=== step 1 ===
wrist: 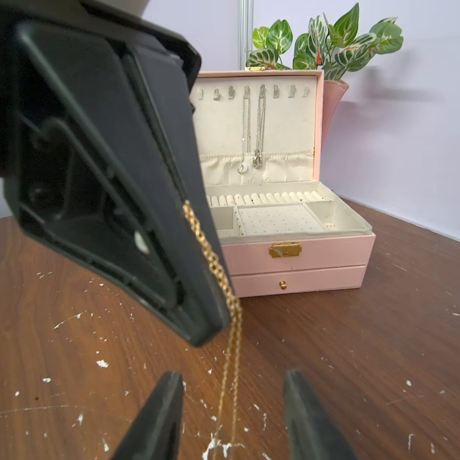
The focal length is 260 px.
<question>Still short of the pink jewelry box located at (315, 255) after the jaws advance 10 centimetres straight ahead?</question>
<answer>yes</answer>
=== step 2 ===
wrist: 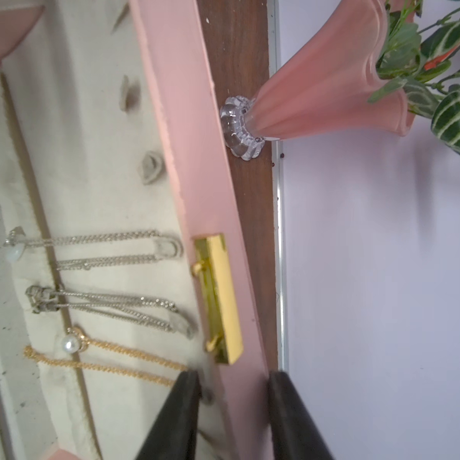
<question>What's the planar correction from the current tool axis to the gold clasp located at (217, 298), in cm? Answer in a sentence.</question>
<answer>Depth aside, aligning with the gold clasp located at (217, 298) needs a move of 0.1 centimetres to the left and 3.9 centimetres up.</answer>
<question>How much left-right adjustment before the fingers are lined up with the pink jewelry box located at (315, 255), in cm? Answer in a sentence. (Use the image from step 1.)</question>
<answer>Centering the tool tip on the pink jewelry box located at (315, 255) calls for a sideways translation of 11.5 centimetres to the right.</answer>
